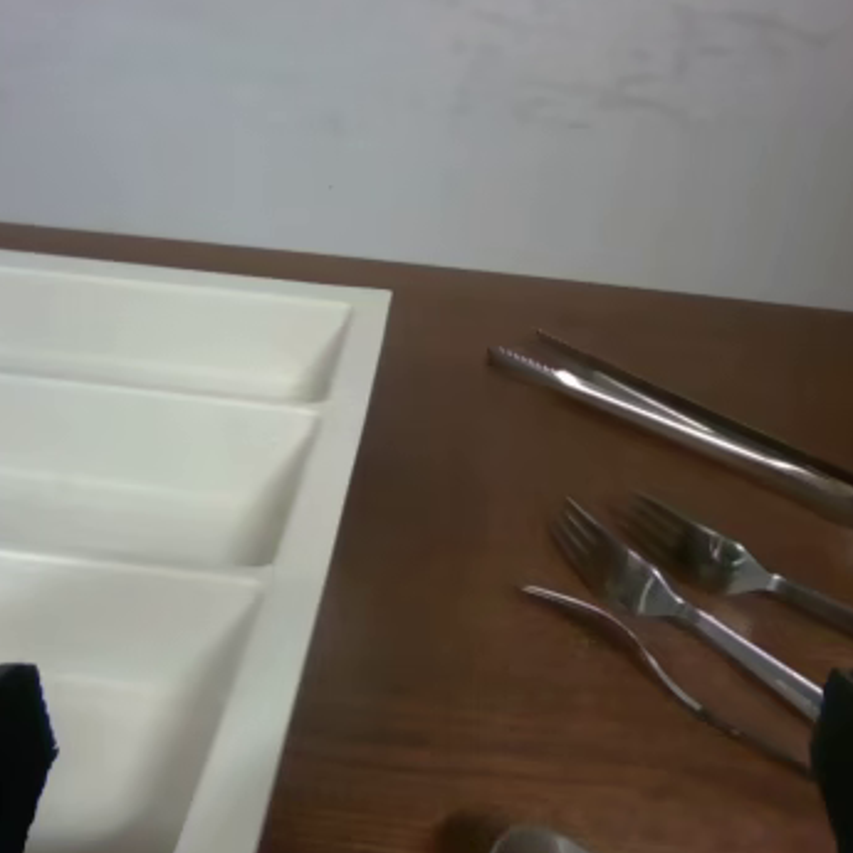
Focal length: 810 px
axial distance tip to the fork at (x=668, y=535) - 0.234 metres
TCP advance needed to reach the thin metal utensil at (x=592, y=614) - 0.188 metres
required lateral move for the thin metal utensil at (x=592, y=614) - right
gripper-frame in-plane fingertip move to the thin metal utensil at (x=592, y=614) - 0.067 metres right; 0.136 metres down
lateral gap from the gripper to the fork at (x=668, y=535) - 0.109 metres right
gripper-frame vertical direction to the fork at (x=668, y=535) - down
